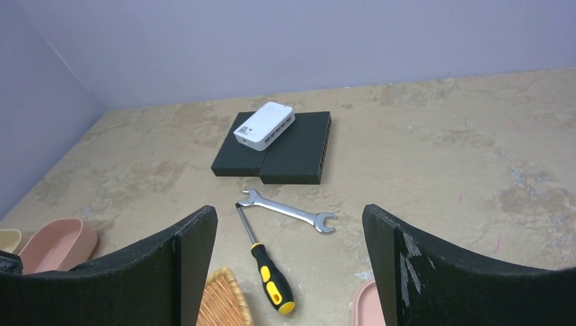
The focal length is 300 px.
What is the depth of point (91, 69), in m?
0.764
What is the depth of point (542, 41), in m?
0.503
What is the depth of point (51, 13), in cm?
66.7
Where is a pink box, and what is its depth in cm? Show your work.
Position in the image: (58, 239)
Endpoints: (23, 248), (97, 241)
Apparent size = √((97 - 23)² + (248 - 241)²) = 74 px
Actual size ≈ 11.6 cm
Depth = focal length · actual size / apparent size = 300 · 11.6 / 74 = 47.0 cm
